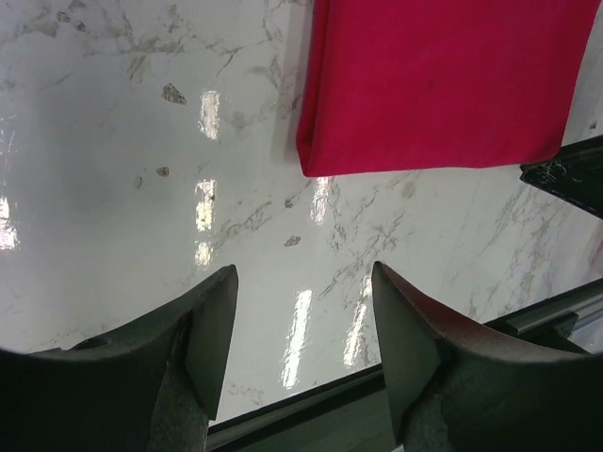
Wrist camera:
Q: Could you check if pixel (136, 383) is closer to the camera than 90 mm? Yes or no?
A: yes
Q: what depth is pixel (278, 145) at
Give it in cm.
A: 19.0 cm from the camera.
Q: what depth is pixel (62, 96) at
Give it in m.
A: Its depth is about 0.135 m.
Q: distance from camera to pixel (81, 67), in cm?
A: The camera is 13.5 cm from pixel (81, 67).
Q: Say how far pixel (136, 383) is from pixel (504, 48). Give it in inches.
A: Close to 10.1 in.
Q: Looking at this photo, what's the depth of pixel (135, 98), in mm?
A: Looks like 148 mm.
